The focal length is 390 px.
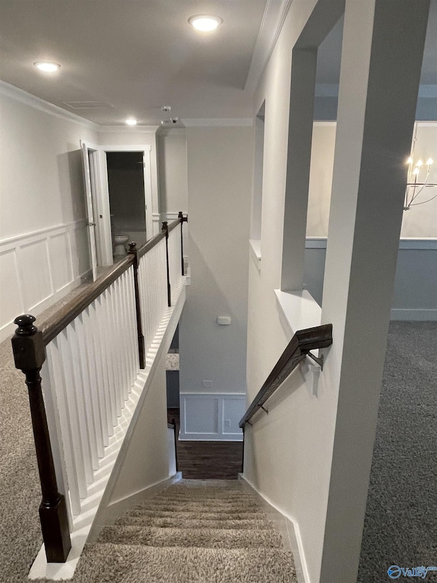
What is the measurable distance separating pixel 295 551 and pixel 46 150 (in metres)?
4.65

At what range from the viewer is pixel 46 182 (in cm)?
454

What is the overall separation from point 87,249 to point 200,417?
10.7ft

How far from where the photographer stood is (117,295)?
83.7 inches

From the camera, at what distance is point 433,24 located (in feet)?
7.50

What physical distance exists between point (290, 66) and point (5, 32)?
1.80 m

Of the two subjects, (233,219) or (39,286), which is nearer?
(39,286)

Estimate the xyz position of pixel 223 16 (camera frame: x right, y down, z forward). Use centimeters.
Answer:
(3, -152, 214)

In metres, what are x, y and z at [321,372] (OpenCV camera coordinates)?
(0.34, 0.27, 1.29)

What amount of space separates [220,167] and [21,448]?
435 cm

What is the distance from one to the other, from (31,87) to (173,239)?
81.1 inches

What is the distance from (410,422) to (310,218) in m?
2.75

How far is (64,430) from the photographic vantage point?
4.73ft

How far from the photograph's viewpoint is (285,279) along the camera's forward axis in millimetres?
2225

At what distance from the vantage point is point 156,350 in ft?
9.92

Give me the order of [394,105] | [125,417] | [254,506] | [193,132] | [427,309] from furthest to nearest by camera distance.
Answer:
[193,132], [427,309], [254,506], [125,417], [394,105]

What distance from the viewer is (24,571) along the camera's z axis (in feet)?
4.50

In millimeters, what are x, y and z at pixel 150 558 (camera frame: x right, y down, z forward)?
(-251, 984, 1434)

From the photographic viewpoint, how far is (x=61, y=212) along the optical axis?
498 cm

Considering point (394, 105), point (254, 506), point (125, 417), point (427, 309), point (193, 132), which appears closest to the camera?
point (394, 105)

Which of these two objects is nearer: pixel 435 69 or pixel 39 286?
pixel 435 69

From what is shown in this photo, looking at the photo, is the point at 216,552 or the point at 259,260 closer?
the point at 216,552

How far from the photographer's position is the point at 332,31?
2.35m
